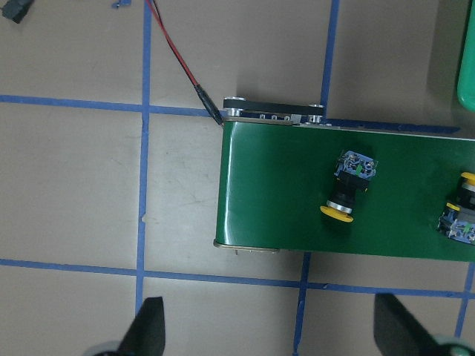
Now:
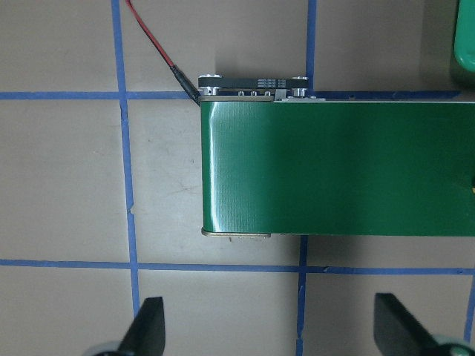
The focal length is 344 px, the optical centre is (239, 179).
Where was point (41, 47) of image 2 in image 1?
[71, 56]
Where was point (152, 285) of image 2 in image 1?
[156, 292]
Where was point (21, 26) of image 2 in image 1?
[54, 35]
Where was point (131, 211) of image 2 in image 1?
[143, 220]
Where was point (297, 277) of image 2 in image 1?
[297, 292]
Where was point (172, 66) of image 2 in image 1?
[196, 85]
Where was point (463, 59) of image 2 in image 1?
[464, 100]
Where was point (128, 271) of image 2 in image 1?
[134, 277]
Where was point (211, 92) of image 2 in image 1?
[234, 113]
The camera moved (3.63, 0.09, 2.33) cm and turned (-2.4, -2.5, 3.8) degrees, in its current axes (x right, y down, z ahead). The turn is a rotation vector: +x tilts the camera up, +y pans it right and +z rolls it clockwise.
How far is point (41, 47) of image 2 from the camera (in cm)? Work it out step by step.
In image 1: (71, 56)
Lens distortion: small
Corrected for the turn = (71, 56) rotated by (2.4, 2.5, -3.8) degrees = (79, 53)
Disparity in x = 79 - 41 = 38 px
Pixels from centre = 79 - 239 = -160 px
Depth = (focal length * move right - pixels from centre * move ahead) / disparity = (344 * 3.63 - (-160) * 2.33) / 38 = (1248.72 - (-372.8)) / 38 = 1621.52 / 38 = 42.7 cm
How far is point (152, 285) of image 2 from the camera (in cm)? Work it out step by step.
In image 1: (156, 292)
Lens distortion: small
Corrected for the turn = (156, 292) rotated by (2.4, 2.5, -3.8) degrees = (180, 280)
Disparity in x = 180 - 152 = 28 px
Pixels from centre = 180 - 239 = -59 px
Depth = (focal length * move right - pixels from centre * move ahead) / disparity = (344 * 3.63 - (-59) * 2.33) / 28 = (1248.72 - (-137.47)) / 28 = 1386.19 / 28 = 49.5 cm
